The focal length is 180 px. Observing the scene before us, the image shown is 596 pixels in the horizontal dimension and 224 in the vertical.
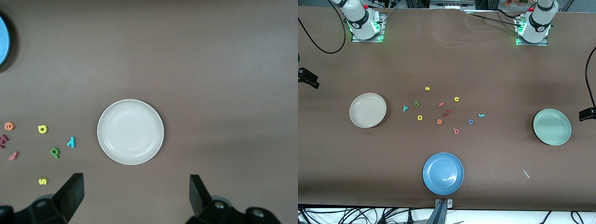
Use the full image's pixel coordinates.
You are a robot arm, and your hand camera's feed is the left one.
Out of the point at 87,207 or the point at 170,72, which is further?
the point at 87,207

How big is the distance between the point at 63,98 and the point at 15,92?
0.152 metres

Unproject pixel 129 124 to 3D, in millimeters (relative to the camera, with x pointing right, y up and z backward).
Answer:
(-62, -35, -550)

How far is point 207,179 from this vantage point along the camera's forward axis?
567mm

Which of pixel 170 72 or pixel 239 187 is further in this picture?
pixel 239 187

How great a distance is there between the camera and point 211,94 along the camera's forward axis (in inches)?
21.08

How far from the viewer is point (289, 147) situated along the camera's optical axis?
1.790ft

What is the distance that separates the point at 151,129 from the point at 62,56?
34.7 centimetres

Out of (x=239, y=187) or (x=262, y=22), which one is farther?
(x=239, y=187)

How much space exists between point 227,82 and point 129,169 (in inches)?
15.80

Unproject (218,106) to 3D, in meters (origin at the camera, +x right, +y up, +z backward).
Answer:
(0.205, 0.018, -0.539)

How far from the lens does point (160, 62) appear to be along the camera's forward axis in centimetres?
52.9

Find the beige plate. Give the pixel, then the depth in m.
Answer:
(130,132), 0.553 m

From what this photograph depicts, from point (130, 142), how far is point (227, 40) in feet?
1.360

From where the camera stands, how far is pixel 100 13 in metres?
0.518

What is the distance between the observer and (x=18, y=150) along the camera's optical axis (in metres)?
0.578

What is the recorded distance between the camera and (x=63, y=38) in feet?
1.739

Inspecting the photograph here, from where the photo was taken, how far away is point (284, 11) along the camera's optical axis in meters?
0.502
